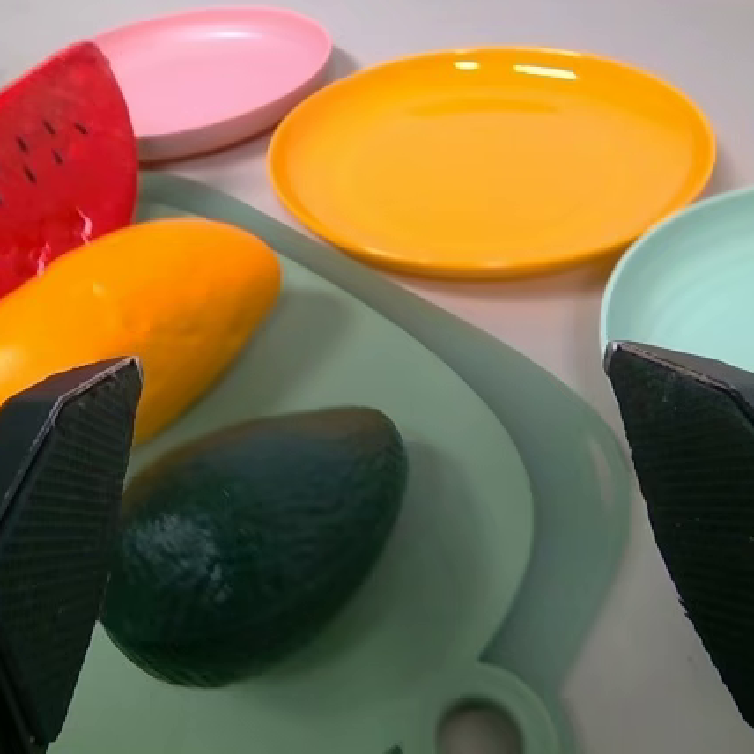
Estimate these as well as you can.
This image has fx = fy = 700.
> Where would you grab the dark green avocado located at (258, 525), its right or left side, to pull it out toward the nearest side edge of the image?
left
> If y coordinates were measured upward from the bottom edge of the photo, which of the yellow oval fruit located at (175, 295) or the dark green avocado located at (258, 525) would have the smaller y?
the dark green avocado
